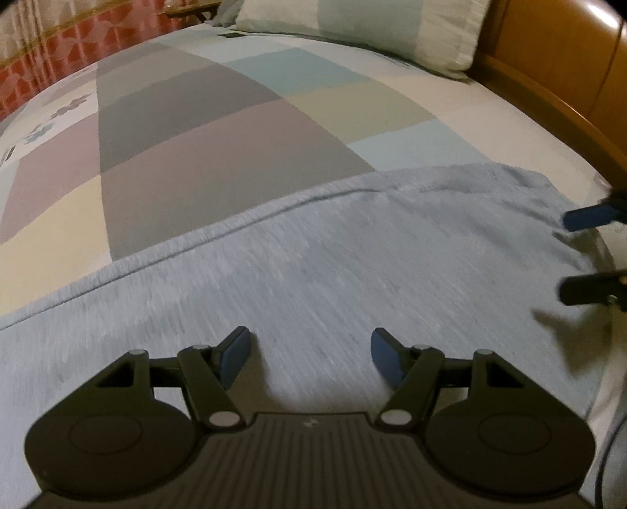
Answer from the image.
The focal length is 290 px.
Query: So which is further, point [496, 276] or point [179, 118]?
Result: Point [179, 118]
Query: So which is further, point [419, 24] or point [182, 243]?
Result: Point [419, 24]
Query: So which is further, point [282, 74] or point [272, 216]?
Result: Point [282, 74]
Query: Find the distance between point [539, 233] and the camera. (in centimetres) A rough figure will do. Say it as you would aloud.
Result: Twenty-one centimetres
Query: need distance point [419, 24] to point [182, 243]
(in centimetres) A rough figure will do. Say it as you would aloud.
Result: Fifty-four centimetres
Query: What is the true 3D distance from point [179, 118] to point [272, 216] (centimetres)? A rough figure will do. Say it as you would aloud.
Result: Twenty-one centimetres
